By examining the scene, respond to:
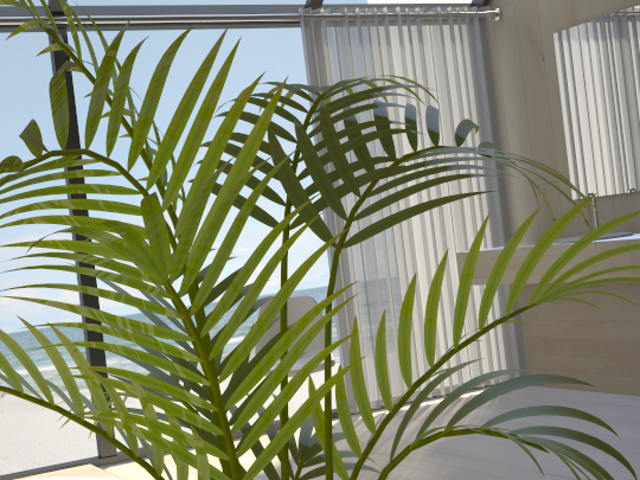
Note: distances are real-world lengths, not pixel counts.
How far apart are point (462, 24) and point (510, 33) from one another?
269 millimetres

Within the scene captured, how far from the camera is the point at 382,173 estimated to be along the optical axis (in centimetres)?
126

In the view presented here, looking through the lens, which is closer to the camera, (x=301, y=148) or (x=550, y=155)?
(x=301, y=148)

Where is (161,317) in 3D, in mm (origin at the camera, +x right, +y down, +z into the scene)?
(-2337, 1138, 15360)

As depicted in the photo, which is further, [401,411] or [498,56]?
[498,56]

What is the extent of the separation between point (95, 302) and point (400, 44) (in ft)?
6.98

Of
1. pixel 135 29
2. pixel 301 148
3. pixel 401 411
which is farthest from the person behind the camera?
pixel 401 411

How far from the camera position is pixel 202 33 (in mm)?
15649

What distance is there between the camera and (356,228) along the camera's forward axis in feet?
17.8

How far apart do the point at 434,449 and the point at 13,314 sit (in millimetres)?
11310

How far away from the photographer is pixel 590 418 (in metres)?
1.10

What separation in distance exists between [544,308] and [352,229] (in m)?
1.13

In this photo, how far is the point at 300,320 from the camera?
100cm

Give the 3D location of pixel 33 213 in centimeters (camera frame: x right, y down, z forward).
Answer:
(-411, -38, 1481)

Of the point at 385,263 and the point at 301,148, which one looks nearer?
the point at 301,148

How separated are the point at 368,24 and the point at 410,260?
4.11 feet

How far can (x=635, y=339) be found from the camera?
5142 millimetres

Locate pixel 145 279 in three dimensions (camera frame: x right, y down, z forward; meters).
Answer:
(-0.15, 0.03, 0.86)

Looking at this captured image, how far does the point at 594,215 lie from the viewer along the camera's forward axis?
17.3ft

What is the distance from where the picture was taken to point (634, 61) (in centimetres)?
512

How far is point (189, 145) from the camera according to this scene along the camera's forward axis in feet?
3.24

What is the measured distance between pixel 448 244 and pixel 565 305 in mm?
683

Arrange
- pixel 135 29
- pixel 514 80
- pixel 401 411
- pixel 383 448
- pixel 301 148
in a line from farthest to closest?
pixel 514 80 > pixel 401 411 > pixel 135 29 > pixel 383 448 > pixel 301 148
